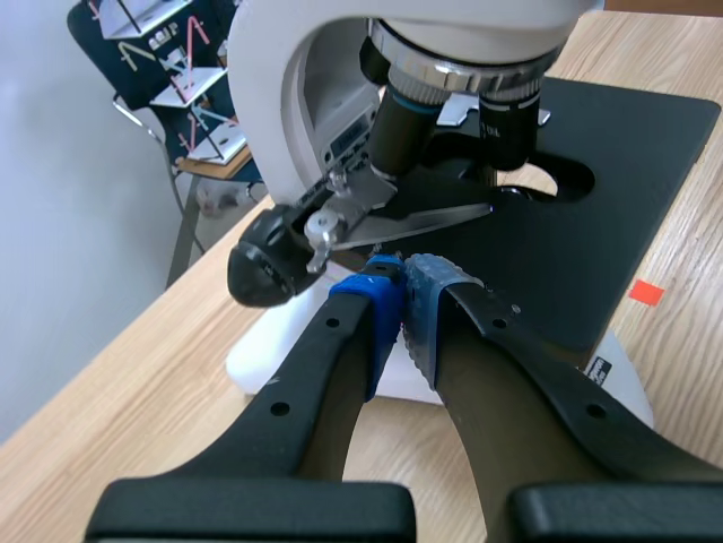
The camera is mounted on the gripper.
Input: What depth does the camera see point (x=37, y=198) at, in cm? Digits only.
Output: 106
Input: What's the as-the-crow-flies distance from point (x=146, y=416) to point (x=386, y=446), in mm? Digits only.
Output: 213
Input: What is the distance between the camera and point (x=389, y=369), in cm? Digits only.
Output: 29
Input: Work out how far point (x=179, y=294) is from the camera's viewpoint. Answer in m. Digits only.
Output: 0.46
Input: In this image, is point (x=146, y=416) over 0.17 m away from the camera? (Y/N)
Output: Y
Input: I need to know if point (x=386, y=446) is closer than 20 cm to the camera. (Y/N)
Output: N
